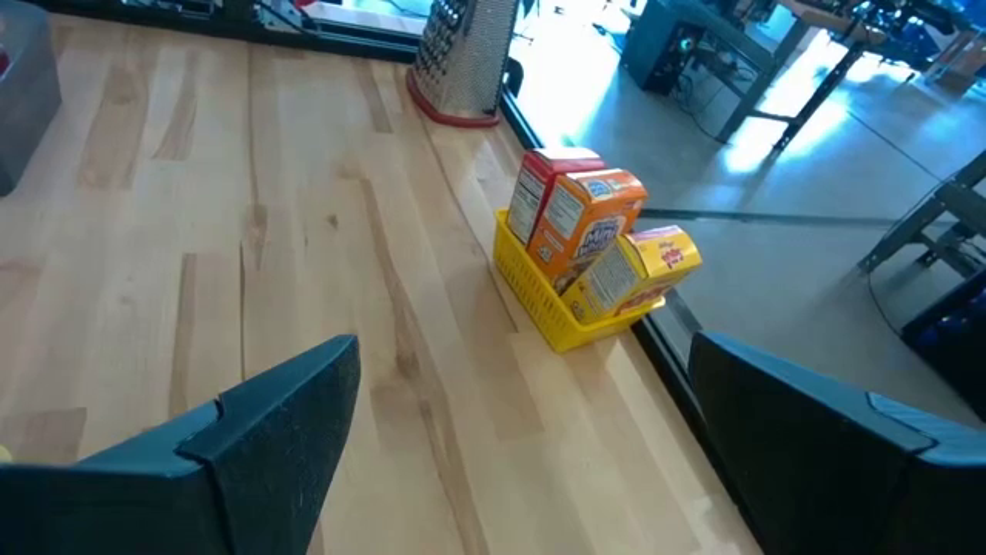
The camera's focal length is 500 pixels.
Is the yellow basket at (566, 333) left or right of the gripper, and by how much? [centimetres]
5.6 centimetres to the right, roughly.
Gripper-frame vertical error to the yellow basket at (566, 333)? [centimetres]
Move the gripper 14.8 centimetres down.
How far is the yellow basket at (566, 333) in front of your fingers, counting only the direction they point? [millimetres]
I'd say 296 millimetres.
